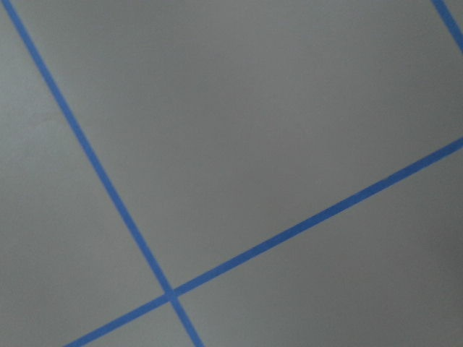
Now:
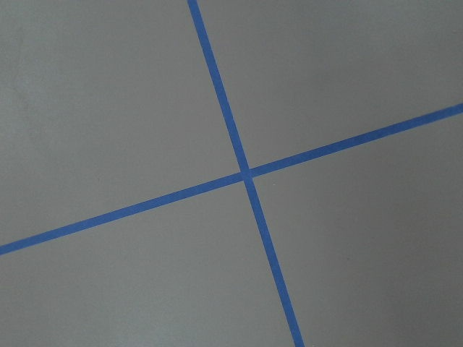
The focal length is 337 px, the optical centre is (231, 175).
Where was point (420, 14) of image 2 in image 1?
[304, 108]
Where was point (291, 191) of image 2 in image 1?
[216, 303]
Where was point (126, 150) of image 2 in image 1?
[58, 292]
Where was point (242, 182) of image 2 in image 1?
[169, 303]
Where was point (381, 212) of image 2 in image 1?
[307, 310]
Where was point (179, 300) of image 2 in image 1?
out of view
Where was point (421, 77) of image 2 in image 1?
[318, 171]
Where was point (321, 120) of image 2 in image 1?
[230, 231]
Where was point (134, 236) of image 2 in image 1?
out of view
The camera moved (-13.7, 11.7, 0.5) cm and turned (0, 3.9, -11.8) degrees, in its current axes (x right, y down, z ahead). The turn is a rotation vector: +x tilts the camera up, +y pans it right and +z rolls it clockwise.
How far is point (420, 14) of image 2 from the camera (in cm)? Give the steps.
Same point in image 1: (304, 108)
Lens distortion: small
Without the rotation = (304, 108) rotated by (0, -3.9, 11.8) degrees = (292, 123)
Shift in x = 292 - 420 = -128 px
Pixels from centre = 292 - 231 = 61 px
Depth = (focal length * move right - pixels from centre * move ahead) / shift = (337 * (-13.7) - 61 * 0.5) / (-128) = (-4616.9 - 30.5) / (-128) = -4647.4 / (-128) = 36.3 cm
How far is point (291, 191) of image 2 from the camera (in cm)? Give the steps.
Same point in image 1: (216, 303)
Lens distortion: small
Without the rotation = (216, 303) rotated by (0, -3.9, 11.8) degrees = (167, 296)
Shift in x = 167 - 291 = -124 px
Pixels from centre = 167 - 231 = -64 px
Depth = (focal length * move right - pixels from centre * move ahead) / shift = (337 * (-13.7) - (-64) * 0.5) / (-124) = (-4616.9 - (-32)) / (-124) = -4584.9 / (-124) = 37.0 cm
